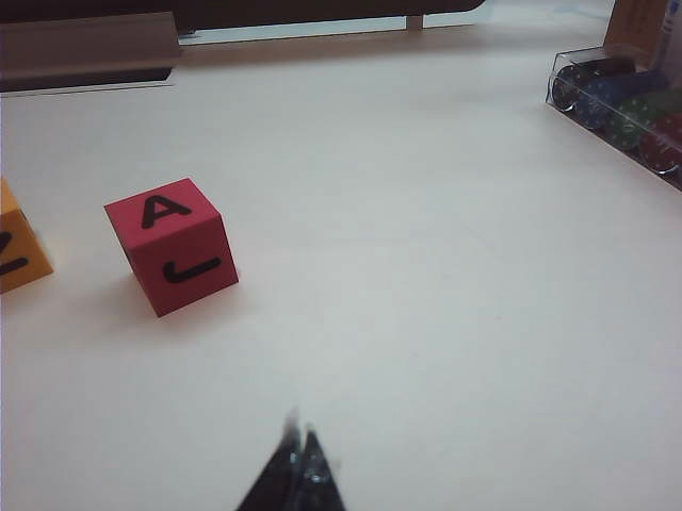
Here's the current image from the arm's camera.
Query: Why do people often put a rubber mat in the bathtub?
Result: It gives their feet grip so they are less likely to slip.
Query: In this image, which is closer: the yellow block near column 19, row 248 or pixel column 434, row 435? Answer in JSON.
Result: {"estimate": "pixel column 434, row 435"}
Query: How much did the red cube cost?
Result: Can't tell from the photo
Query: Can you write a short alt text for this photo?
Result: Two lettered blocks sit on a white tabletop, with a clear rack of colourful discs in the far corner.
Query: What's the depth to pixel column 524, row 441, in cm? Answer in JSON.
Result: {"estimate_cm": 20.9}
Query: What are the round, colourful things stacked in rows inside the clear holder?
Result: Poker chips
